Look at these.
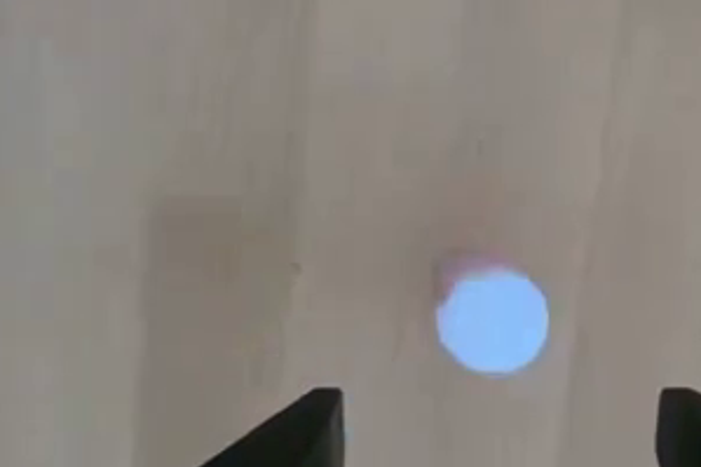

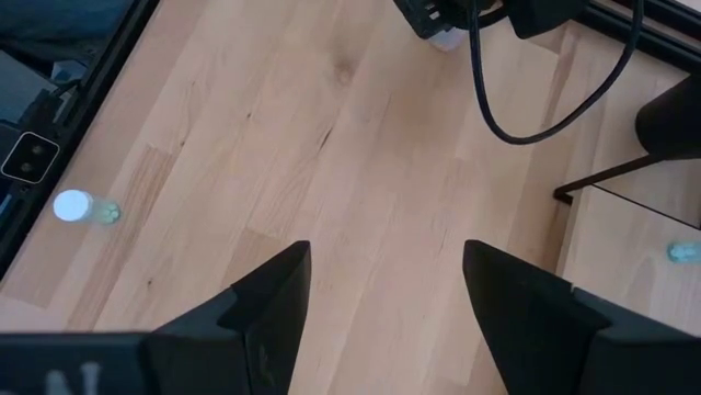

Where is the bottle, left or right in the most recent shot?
Left.
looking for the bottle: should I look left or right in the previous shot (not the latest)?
Right.
